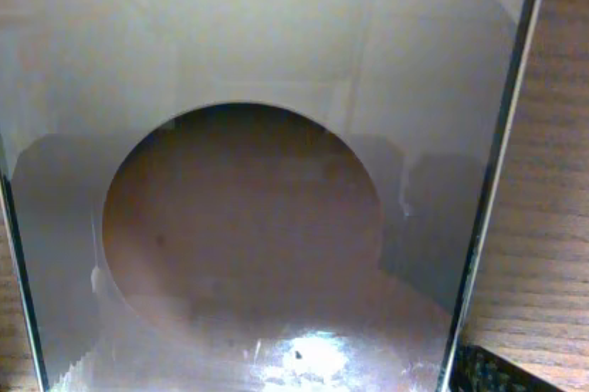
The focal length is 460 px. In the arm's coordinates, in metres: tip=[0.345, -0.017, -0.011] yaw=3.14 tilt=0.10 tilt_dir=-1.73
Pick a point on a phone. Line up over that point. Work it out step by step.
Phone: pixel (241, 237)
Spot straight below the gripper: (225, 371)
Offset right in the image ≈ 0.002 m
Offset up in the image ≈ 0.032 m
Image right, in the arm's axes = (cos(yaw), sin(yaw)) = (cos(3.14), sin(3.14)) = (-1.000, 0.002)
Image up, in the arm's axes = (-sin(yaw), cos(yaw)) = (-0.002, -1.000)
Move = offset right * image right + offset up * image up = 0.002 * (-1.000, 0.002) + 0.032 * (-0.002, -1.000) = (-0.002, -0.032) m
Goal = tip + move = (0.345, -0.017) + (-0.002, -0.032) = (0.343, -0.049) m
Length of the move = sqrt((-0.002)^2 + (-0.032)^2) = 0.032 m
Lined up to begin with (within 0.02 m)? 0.032 >= 0.02, so no
